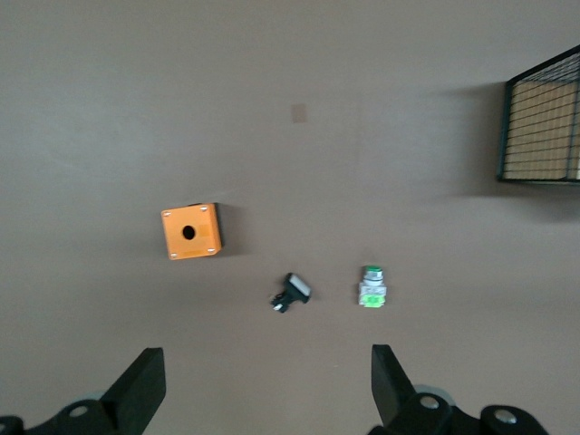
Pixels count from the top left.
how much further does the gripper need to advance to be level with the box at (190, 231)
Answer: 36.6 cm
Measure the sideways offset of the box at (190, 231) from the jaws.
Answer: left by 14.4 cm
